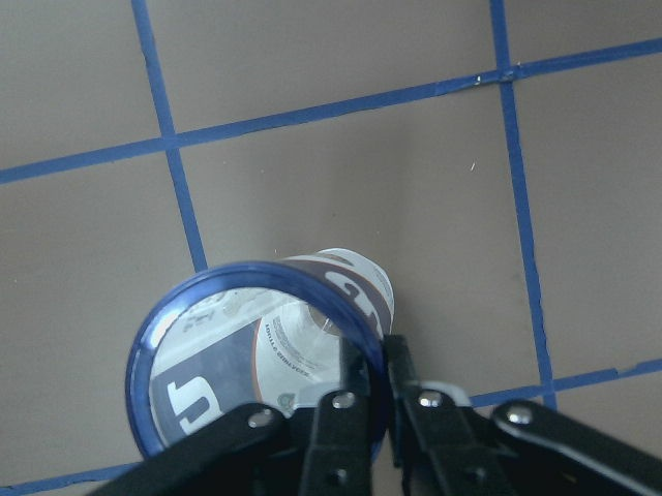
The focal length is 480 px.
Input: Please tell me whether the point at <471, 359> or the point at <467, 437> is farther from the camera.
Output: The point at <471, 359>
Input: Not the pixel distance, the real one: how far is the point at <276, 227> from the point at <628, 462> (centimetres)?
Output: 28.7 cm
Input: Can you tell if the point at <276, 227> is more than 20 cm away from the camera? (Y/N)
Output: Y
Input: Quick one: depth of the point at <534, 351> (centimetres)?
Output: 37.0 cm
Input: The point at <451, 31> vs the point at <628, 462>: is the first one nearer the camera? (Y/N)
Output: N
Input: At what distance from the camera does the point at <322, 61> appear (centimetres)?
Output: 34.0 cm
